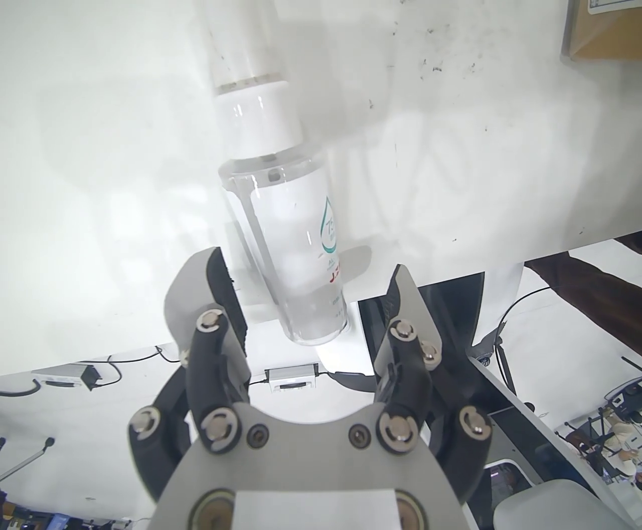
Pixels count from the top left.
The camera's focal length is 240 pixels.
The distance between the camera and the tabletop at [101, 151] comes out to 96 millimetres.
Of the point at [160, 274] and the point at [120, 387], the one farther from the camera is the point at [120, 387].
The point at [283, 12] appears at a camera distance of 78 millimetres.
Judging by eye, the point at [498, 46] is 89 millimetres from the camera.
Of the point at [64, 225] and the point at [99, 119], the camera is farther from the point at [64, 225].
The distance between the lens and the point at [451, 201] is 130 millimetres.
